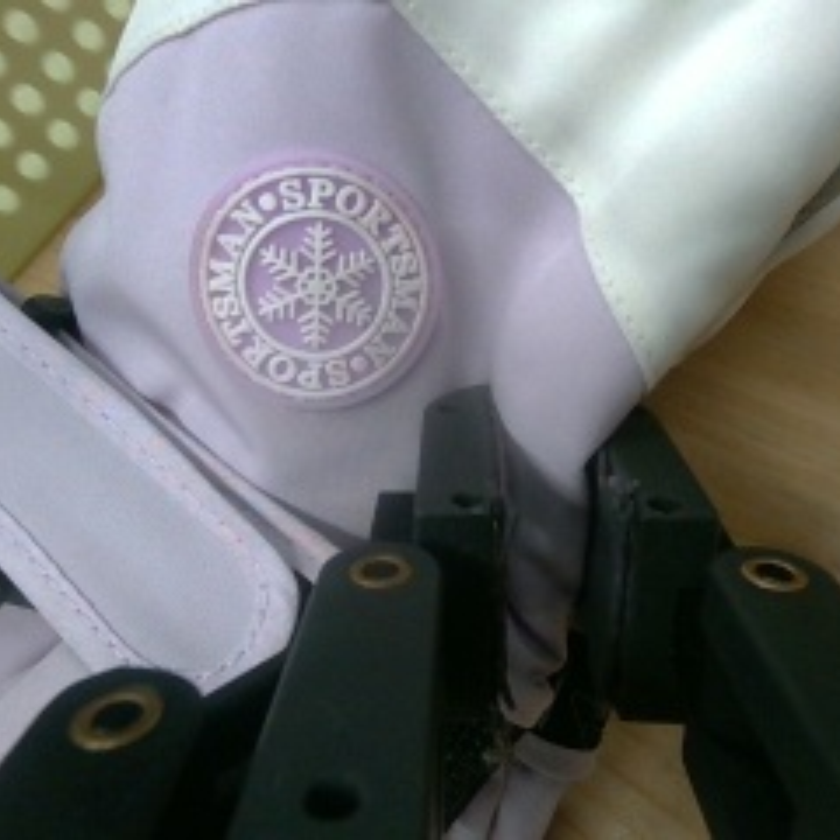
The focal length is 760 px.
### distance from the cloth at pixel (540, 509) to the round snowflake badge at pixel (316, 281) (millimetres)? Number only.
37

### Is the round snowflake badge's width under 40 mm? (Y/N)
Y

